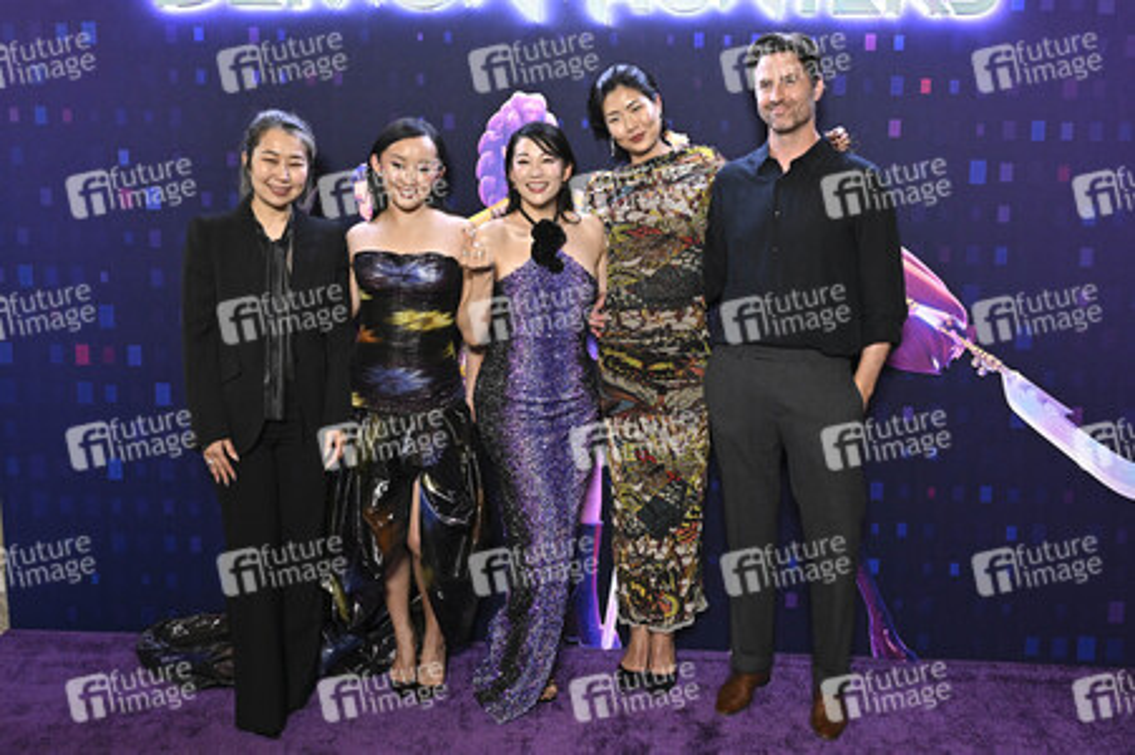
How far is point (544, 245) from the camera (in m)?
1.91
